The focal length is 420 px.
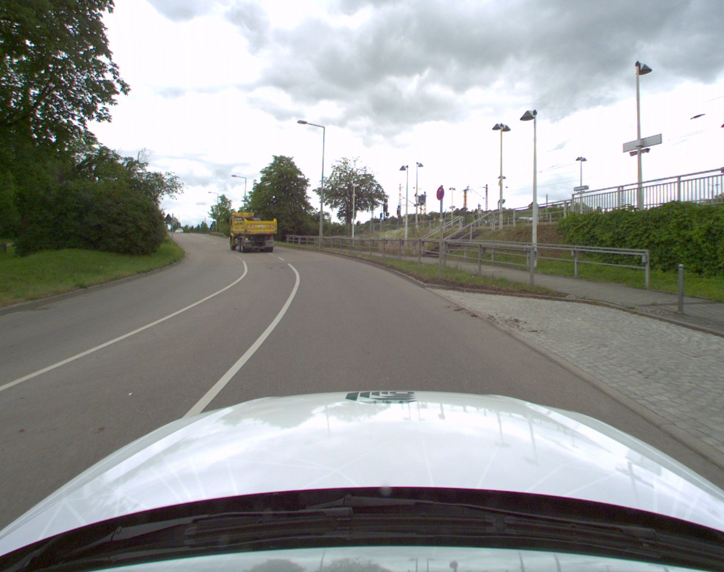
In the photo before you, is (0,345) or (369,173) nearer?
(0,345)

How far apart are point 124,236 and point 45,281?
8.67 meters

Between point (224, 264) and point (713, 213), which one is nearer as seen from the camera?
point (713, 213)

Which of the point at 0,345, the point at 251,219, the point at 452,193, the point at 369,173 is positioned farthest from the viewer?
the point at 452,193

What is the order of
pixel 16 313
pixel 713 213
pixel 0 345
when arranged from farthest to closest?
pixel 713 213 → pixel 16 313 → pixel 0 345

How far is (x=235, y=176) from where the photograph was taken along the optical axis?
66.5 metres

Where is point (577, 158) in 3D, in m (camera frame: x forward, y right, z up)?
(39.27, 21.18, 12.33)

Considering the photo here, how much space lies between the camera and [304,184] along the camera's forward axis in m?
53.9

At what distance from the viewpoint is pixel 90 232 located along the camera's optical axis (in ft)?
63.6

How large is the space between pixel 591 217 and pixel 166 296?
1566 centimetres

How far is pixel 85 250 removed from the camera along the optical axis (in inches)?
746

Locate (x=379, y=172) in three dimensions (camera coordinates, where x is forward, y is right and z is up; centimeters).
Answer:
(4164, 183, 1139)

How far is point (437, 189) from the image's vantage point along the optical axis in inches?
487

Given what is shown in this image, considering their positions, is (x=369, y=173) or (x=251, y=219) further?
(x=369, y=173)

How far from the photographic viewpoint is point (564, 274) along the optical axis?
1391 centimetres

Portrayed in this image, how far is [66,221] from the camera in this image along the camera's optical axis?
62.2 feet

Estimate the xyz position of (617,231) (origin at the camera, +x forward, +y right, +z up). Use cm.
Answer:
(1528, 957, 201)

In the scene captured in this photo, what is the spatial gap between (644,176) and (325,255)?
1884 centimetres

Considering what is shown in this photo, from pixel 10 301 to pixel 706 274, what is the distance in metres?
18.8

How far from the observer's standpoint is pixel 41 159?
15.2 meters

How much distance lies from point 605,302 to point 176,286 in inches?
481

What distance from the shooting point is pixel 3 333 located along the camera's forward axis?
25.4ft

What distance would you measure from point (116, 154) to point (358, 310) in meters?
30.3
